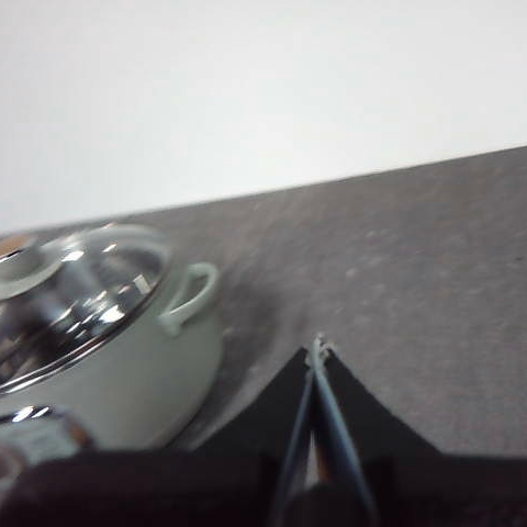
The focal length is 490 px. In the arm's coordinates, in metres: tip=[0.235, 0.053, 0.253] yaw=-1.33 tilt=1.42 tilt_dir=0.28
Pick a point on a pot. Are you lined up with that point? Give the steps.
Pot: pixel (92, 348)
Going straight down, the gripper lands: below the image
Error right in the image ≈ -0.193 m
Error up in the image ≈ 0.177 m
Image right, in the arm's axes = (cos(yaw), sin(yaw)) = (cos(-1.33), sin(-1.33)) = (0.238, -0.971)
Image up, in the arm's axes = (-sin(yaw), cos(yaw)) = (0.971, 0.238)
Move = error right × image right + error up × image up = -0.193 × (0.238, -0.971) + 0.177 × (0.971, 0.238) = (0.126, 0.230) m
Target = tip + move = (0.235, 0.053) + (0.126, 0.230) = (0.361, 0.283) m
Length of the move = √(0.126² + 0.230²) = 0.262 m
Lined up (within 0.02 m)? 0.262 ≥ 0.02, so no
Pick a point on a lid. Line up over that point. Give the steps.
Lid: pixel (48, 301)
Going straight down, the gripper lands: below the image
Error right in the image ≈ -0.303 m
Error up in the image ≈ 0.301 m
Image right, in the arm's axes = (cos(yaw), sin(yaw)) = (cos(-1.33), sin(-1.33)) = (0.238, -0.971)
Image up, in the arm's axes = (-sin(yaw), cos(yaw)) = (0.971, 0.238)
Move = error right × image right + error up × image up = -0.303 × (0.238, -0.971) + 0.301 × (0.971, 0.238) = (0.220, 0.366) m
Target = tip + move = (0.235, 0.053) + (0.220, 0.366) = (0.455, 0.419) m
Length of the move = √(0.220² + 0.366²) = 0.427 m
Already lined up (within 0.02 m)? 0.427 ≥ 0.02, so no
